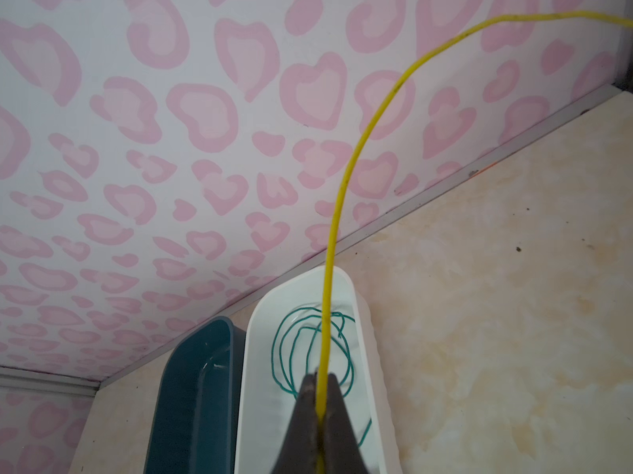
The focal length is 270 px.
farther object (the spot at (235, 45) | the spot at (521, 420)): The spot at (235, 45)
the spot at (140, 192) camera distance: 342mm
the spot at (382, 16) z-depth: 244mm
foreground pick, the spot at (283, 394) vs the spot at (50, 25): The spot at (50, 25)
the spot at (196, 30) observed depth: 237mm
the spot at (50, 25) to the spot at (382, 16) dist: 286mm
